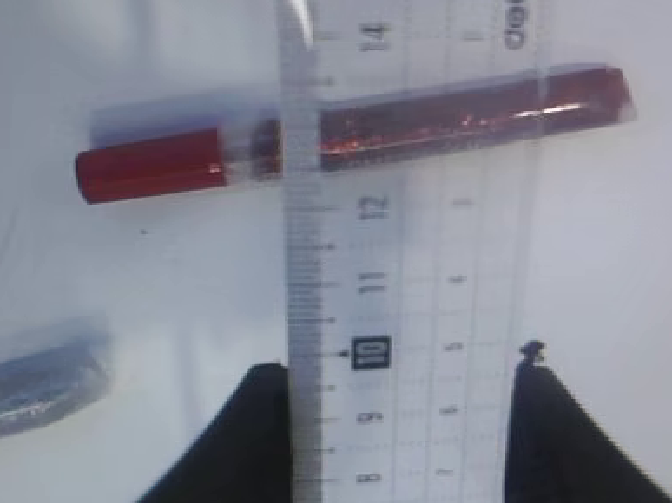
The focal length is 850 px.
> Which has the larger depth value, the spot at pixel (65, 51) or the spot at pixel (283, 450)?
The spot at pixel (65, 51)
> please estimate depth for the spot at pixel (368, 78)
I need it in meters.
Approximately 0.098 meters
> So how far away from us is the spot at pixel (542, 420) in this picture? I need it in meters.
Approximately 0.100 meters
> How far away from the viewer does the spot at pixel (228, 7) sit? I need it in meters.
Approximately 0.195 meters
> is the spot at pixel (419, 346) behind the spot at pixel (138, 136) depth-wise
Nope
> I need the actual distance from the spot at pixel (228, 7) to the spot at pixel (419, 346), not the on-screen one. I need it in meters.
Approximately 0.112 meters
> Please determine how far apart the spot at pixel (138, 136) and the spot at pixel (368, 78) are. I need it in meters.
Approximately 0.114 meters
